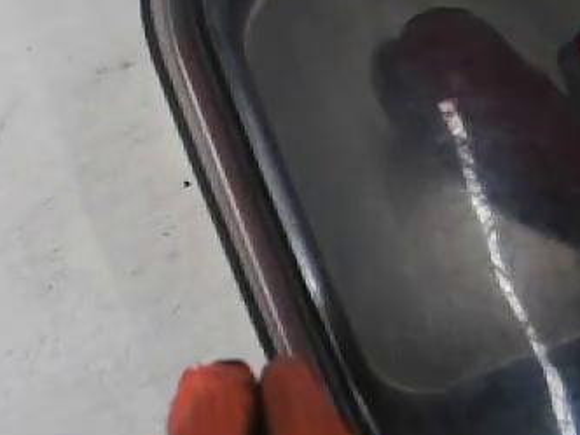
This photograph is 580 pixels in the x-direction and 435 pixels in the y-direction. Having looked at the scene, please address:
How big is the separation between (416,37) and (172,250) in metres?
0.085

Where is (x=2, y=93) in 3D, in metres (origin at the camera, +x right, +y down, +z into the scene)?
(-0.075, -0.032, 0.221)

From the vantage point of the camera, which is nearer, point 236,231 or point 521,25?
point 236,231

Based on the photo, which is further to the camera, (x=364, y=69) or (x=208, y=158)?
(x=364, y=69)

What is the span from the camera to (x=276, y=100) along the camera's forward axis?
0.225m

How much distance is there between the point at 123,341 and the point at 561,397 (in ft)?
0.378

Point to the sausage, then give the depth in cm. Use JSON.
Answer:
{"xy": [488, 124], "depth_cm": 22.6}

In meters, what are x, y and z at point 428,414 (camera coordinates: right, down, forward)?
(0.036, 0.051, 0.227)

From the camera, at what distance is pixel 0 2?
22.2 cm

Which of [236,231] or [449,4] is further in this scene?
[449,4]

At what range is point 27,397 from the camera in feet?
0.724

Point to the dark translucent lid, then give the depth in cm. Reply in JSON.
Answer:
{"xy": [512, 395], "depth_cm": 23.0}

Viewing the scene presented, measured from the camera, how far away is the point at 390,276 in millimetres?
227

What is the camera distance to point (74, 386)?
22.2 cm

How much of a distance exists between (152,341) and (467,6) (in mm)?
121

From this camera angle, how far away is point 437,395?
0.228m

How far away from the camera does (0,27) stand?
0.728ft

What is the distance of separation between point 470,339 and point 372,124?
0.203ft

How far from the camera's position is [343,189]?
22.7 centimetres
